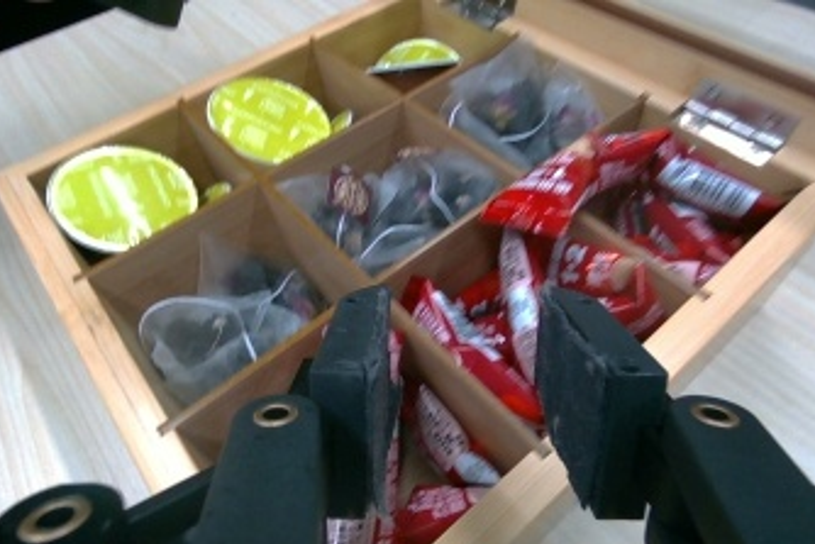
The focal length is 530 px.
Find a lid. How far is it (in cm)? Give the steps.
Location: (120, 189)
Edge pixels: (60, 225), (173, 161)
Apparent size = sqrt((173 - 60)**2 + (225 - 161)**2) = 130 px
Physical size ~ 5.1 cm
Distance from the camera = focal length * physical size / apparent size = 530 * 5.1 / 130 = 20.8 cm
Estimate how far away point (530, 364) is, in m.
0.15
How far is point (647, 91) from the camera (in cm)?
21.2
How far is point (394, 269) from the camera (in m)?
0.17
